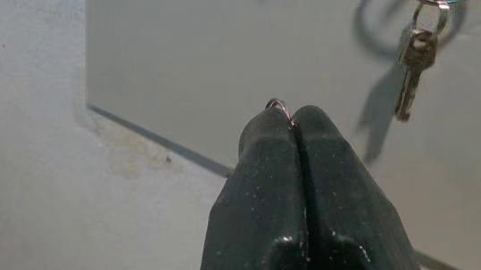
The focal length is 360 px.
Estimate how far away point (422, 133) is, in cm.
16.5
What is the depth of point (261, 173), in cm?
6.7
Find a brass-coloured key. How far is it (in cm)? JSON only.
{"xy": [417, 57], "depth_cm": 15.2}
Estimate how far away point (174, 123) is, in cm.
25.2
